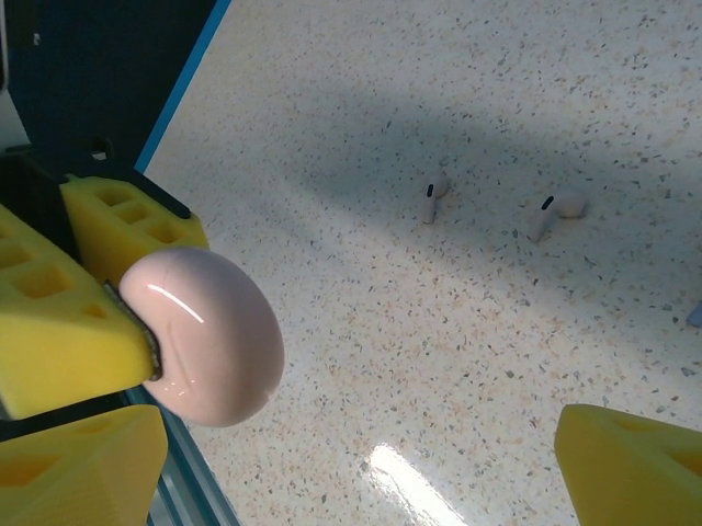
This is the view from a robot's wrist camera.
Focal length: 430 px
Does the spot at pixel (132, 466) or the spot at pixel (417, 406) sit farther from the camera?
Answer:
The spot at pixel (417, 406).
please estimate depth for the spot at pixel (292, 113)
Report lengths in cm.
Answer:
40.2cm.
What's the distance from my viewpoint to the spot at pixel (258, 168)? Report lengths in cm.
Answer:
41.2cm.
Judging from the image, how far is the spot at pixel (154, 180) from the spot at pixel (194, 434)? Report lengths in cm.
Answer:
35.4cm.
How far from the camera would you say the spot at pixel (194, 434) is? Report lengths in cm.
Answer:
35.4cm.
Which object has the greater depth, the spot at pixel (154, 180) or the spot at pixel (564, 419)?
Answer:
The spot at pixel (154, 180).
